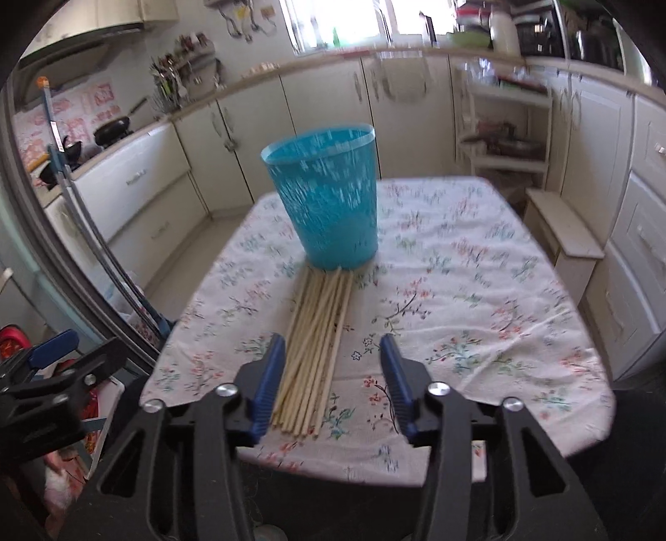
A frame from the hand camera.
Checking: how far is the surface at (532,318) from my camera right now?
The depth is 21.2 centimeters.
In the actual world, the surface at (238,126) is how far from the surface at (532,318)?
Just about 138.4 centimeters.
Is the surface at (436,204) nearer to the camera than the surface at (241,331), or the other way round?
It looks like the surface at (241,331) is nearer.
